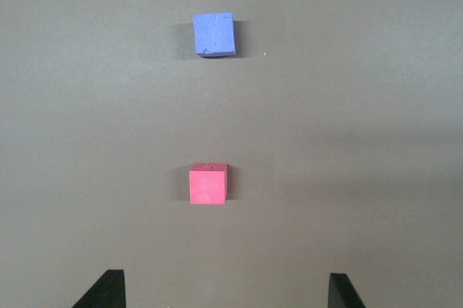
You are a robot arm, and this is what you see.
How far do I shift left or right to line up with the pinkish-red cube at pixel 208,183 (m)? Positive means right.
-0.059

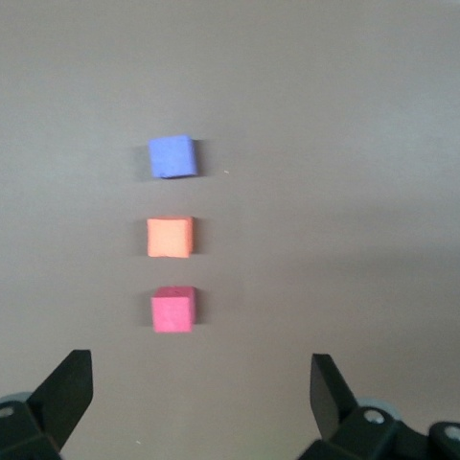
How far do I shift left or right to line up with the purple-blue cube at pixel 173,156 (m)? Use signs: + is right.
-0.068

